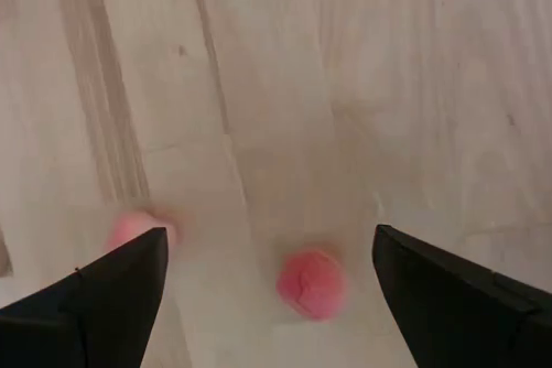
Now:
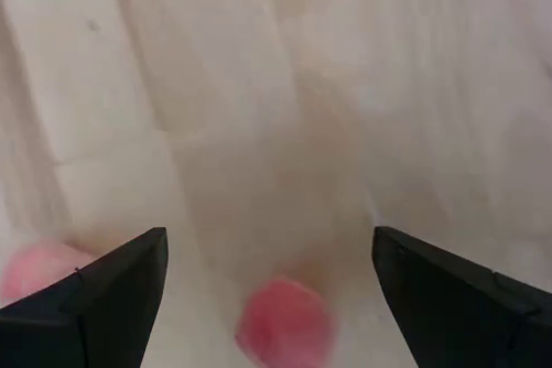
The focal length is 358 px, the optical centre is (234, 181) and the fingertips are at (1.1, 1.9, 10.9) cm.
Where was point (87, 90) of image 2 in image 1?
[171, 99]
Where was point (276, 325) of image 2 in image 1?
[308, 281]
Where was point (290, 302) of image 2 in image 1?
[318, 266]
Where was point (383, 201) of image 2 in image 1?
[387, 198]
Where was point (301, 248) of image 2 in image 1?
[326, 228]
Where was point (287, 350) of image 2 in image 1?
[315, 298]
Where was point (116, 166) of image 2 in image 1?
[189, 157]
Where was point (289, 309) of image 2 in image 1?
[318, 270]
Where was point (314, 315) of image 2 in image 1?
[335, 277]
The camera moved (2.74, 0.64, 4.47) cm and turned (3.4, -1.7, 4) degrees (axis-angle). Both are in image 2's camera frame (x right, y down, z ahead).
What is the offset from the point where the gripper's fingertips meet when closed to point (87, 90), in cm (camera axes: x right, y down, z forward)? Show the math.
Same point in image 1: (171, 99)
Lens distortion: small
With the camera's turn undone = (171, 99) rotated by (-3.4, 1.7, -4) degrees = (178, 126)
Shift in x = 178 - 87 = 91 px
Pixels from centre = 178 - 234 = -56 px
Depth = (focal length × move right - pixels from centre × move ahead) / shift = (358 × 2.74 - (-56) × 4.47) / 91 = (980.92 - (-250.32)) / 91 = 1231.24 / 91 = 13.5 cm
Right of the camera = (x - centre x) × depth / focal length = (87 - 234) × 13.5 / 358 = -5.5 cm
Down from the camera = (y - centre y) × depth / focal length = (90 - 181) × 13.5 / 358 = -3.4 cm
Offset = (right, down, depth) - fingertips = (-5.5, -3.4, 13.5) - (1.1, 1.9, 10.9) = (-6.6, -5.3, 2.6) cm
Between the fingers? no
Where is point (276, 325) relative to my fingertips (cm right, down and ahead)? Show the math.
Same point in image 1: (308, 281)
Lens distortion: small
With the camera's turn undone = (308, 281) rotated by (-3.4, 1.7, -4) degrees = (328, 299)
Shift in x = 328 - 276 = 52 px
Pixels from centre = 328 - 234 = 94 px
Depth = (focal length × move right - pixels from centre × move ahead) / shift = (358 × 2.74 - 94 × 4.47) / 52 = (980.92 - 420.18) / 52 = 560.74 / 52 = 10.8 cm
Right of the camera = (x - centre x) × depth / focal length = (276 - 234) × 10.8 / 358 = 1.3 cm
Down from the camera = (y - centre y) × depth / focal length = (325 - 181) × 10.8 / 358 = 4.3 cm
Offset = (right, down, depth) - fingertips = (1.3, 4.3, 10.8) - (1.1, 1.9, 10.9) = (0.2, 2.4, -0.1) cm
Between the fingers? no
